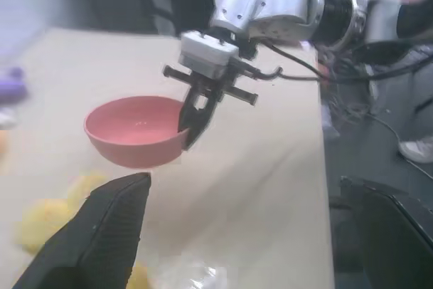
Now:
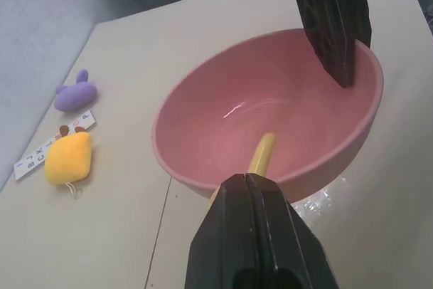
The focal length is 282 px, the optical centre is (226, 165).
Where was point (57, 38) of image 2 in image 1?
[2, 28]
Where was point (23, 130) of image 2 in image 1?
out of view
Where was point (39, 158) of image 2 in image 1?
out of view
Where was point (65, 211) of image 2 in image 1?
out of view
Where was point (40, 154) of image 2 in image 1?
out of view
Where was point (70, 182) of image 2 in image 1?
out of view
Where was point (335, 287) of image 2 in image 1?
on the gripper
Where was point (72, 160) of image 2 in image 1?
out of view
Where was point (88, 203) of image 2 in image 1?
out of view
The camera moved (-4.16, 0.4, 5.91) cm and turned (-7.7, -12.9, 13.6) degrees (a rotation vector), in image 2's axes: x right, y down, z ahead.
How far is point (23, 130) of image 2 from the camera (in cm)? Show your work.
In image 1: out of view, so can't triangulate
Depth ≈ 59.0 cm
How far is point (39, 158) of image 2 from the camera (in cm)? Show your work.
In image 1: out of view, so can't triangulate
Depth ≈ 52.4 cm
